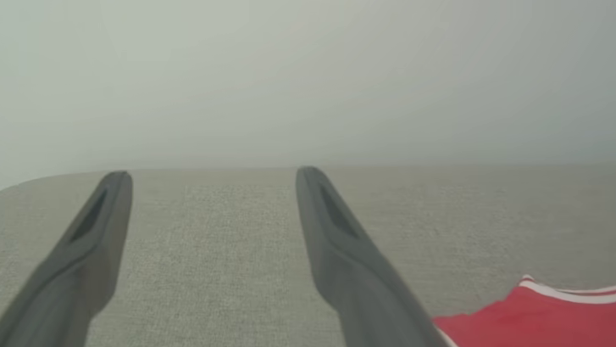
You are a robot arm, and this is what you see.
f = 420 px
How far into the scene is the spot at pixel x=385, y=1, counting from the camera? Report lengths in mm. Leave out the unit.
523

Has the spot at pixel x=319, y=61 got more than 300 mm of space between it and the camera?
Yes

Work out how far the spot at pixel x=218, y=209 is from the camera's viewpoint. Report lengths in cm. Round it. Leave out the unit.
36

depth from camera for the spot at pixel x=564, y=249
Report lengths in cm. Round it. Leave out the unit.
32

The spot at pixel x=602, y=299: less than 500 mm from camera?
Yes

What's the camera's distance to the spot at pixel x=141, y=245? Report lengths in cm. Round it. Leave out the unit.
31

